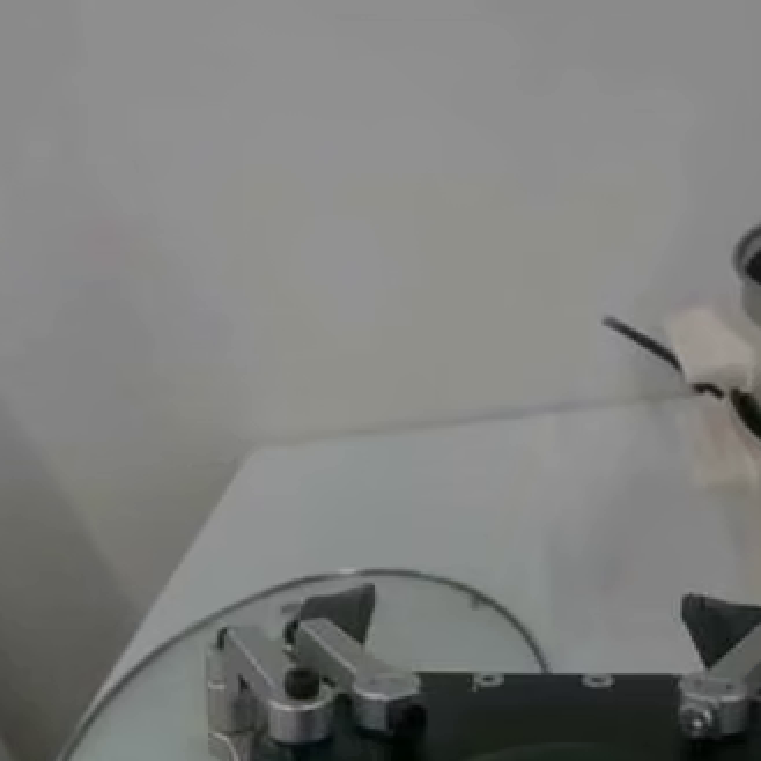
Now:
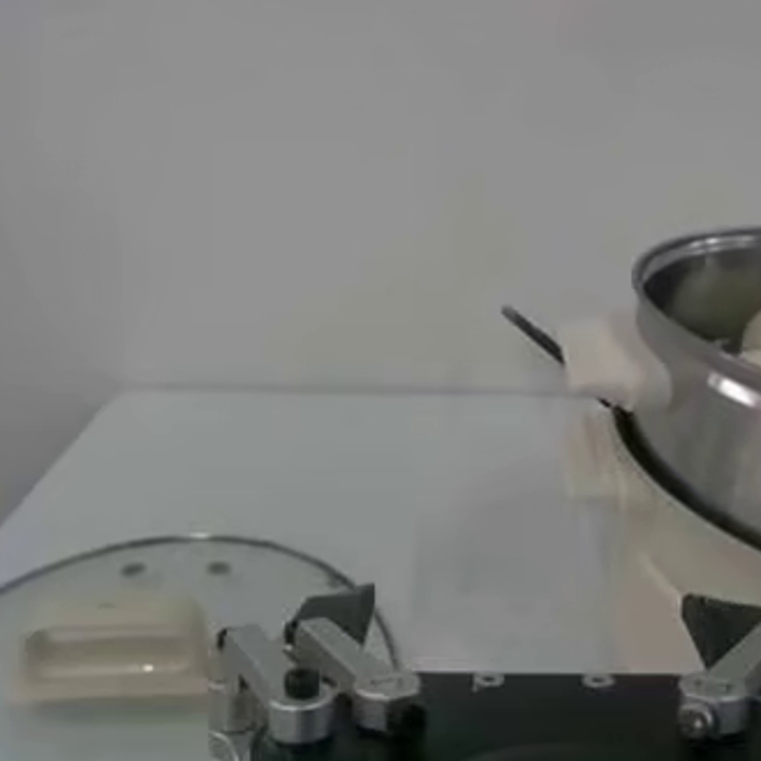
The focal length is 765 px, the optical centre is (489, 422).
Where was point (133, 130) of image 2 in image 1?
[239, 206]
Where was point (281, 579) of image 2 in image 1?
[425, 605]
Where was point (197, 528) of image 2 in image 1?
[346, 565]
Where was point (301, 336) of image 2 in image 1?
[414, 373]
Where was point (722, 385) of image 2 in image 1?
out of view
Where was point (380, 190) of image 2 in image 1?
[470, 223]
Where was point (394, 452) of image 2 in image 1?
[516, 472]
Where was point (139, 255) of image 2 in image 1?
[258, 320]
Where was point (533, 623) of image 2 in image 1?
[678, 622]
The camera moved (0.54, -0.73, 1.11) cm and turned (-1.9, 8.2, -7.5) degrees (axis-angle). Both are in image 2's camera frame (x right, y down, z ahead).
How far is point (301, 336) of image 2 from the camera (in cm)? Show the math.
Same point in image 1: (414, 373)
Lens distortion: small
Without the rotation = (414, 373) rotated by (1.9, -8.2, 7.5) degrees = (310, 329)
Parallax in x = 310 − 301 = 9 px, too small to triangulate
Estimated depth ≈ 70.6 cm
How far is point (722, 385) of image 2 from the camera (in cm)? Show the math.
Same point in image 1: out of view, so can't triangulate
Estimated depth ≈ 28.6 cm
